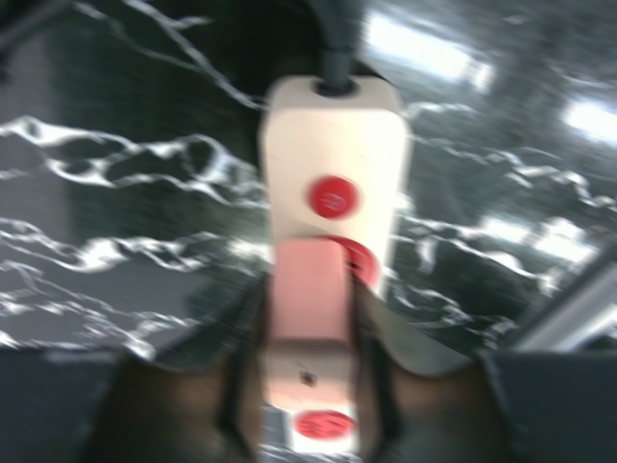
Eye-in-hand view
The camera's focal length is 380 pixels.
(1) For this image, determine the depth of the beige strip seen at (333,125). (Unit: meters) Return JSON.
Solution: {"answer_m": 0.112}
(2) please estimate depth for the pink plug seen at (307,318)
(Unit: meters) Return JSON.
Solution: {"answer_m": 0.115}
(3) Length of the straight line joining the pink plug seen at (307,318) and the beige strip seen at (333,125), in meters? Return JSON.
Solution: {"answer_m": 0.058}
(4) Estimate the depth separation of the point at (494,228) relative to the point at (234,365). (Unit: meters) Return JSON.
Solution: {"answer_m": 0.096}
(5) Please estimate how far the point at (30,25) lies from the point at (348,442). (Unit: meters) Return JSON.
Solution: {"answer_m": 0.227}
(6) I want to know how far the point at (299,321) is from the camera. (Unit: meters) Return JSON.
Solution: {"answer_m": 0.114}
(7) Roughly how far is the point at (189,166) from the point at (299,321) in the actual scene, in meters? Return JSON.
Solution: {"answer_m": 0.080}
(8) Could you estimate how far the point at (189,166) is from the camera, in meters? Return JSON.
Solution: {"answer_m": 0.152}
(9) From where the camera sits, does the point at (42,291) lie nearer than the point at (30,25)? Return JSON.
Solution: {"answer": false}
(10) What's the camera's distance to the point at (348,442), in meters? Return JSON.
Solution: {"answer_m": 0.204}
